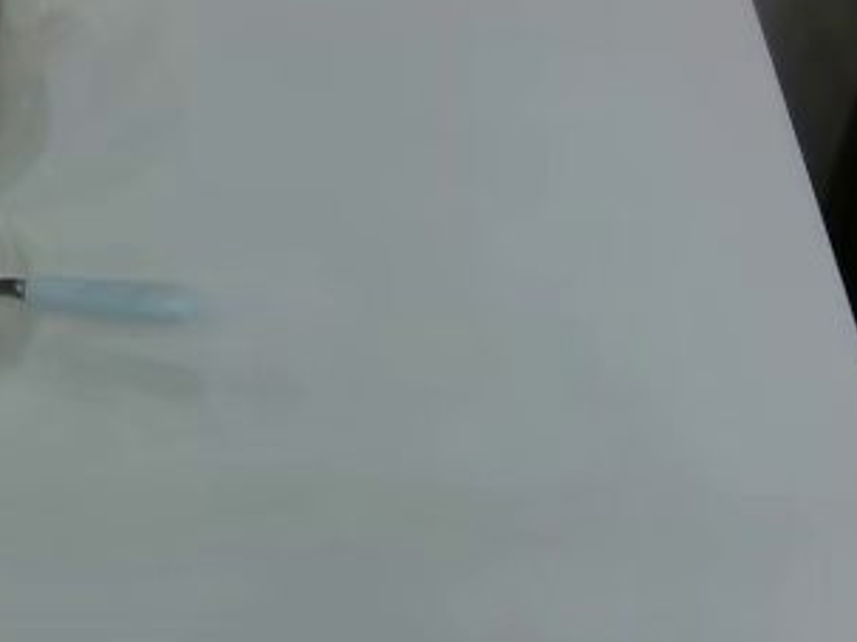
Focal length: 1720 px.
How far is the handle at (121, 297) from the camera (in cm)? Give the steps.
Real size ≈ 6.0 cm
Edges: (26, 286), (203, 308)
Size in the image = √((203 - 26)² + (308 - 286)²) = 178 px
Depth = focal length · real size / size in the image = 1720 · 6.0 / 178 = 58.0 cm
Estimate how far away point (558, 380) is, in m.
0.564
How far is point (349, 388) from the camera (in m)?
0.560
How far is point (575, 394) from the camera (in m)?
0.561
